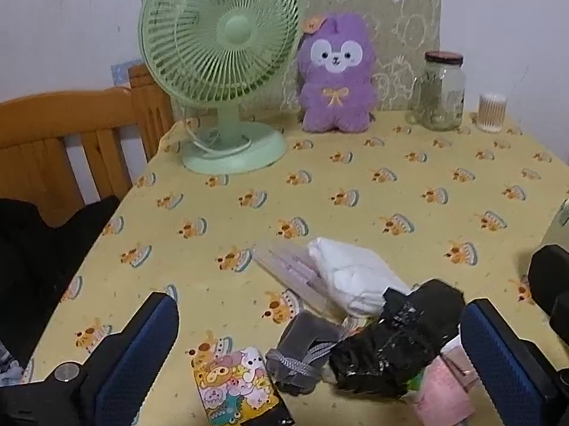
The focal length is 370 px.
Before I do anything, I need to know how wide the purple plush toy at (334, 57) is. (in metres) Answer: 0.126
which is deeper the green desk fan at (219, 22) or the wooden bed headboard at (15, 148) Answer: wooden bed headboard
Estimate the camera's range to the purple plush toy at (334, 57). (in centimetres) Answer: 60.3
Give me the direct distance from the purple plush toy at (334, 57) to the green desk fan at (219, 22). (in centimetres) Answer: 27.1
